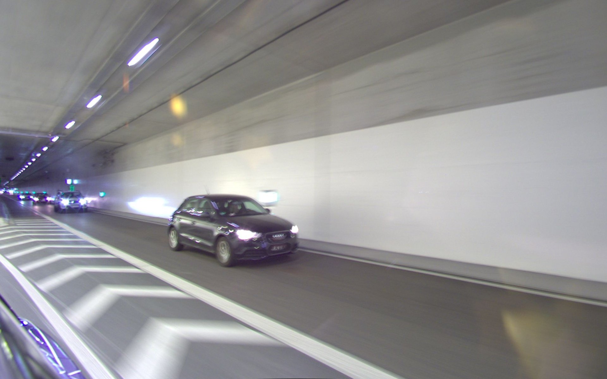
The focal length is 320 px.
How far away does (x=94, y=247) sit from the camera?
9.96 m

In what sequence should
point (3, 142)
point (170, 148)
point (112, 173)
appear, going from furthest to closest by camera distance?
point (112, 173) > point (3, 142) > point (170, 148)

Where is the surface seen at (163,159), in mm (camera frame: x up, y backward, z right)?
(1642, -18129, -7787)

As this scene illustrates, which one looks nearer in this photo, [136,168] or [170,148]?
[170,148]

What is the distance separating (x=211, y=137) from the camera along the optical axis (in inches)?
550

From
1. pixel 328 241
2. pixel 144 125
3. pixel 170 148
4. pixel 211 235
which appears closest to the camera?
pixel 211 235

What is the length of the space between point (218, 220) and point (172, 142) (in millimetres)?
11534

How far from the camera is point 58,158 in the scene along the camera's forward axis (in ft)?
93.6

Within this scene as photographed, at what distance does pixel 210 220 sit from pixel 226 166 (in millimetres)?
5944

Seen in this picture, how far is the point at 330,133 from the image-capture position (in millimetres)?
8915

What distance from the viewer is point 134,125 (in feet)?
50.6

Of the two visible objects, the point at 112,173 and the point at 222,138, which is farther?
the point at 112,173

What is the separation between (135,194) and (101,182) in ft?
33.2

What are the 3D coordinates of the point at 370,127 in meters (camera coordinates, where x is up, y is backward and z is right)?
(1.49, -7.96, 1.82)

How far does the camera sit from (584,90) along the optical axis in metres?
5.12

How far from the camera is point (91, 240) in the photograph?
1163 cm

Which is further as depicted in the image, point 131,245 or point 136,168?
point 136,168

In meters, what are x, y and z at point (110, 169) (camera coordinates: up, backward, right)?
(1.59, -26.82, -16.02)

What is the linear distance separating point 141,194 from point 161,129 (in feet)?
21.2

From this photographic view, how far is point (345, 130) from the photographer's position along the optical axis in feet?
28.0

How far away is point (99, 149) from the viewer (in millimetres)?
23065

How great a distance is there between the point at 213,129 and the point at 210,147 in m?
0.80

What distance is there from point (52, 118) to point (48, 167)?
3046 centimetres
